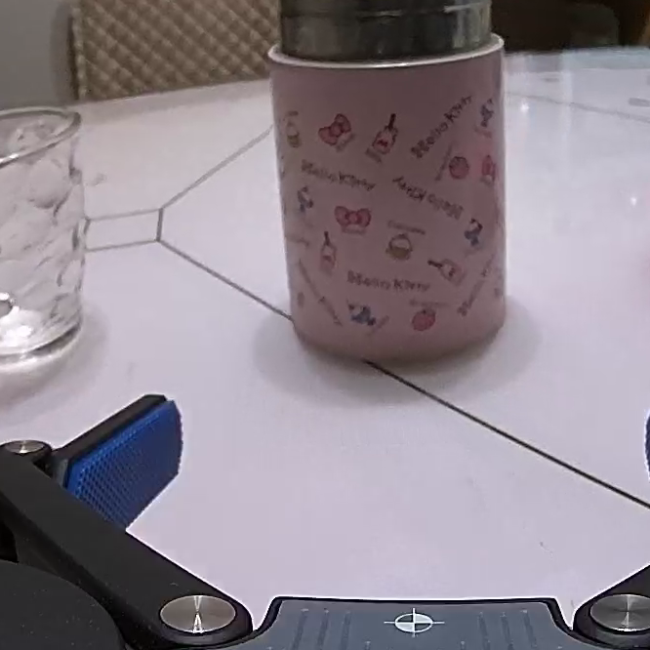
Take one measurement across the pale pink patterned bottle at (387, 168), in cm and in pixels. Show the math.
Physical span: about 7.8 cm
Endpoints: (280, 173), (504, 163)
Span in pixels = sqrt((504 - 280)^2 + (173 - 163)^2) = 224 px
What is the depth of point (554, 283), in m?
0.32
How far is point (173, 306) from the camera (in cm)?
30.8
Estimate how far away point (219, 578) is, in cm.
17.3
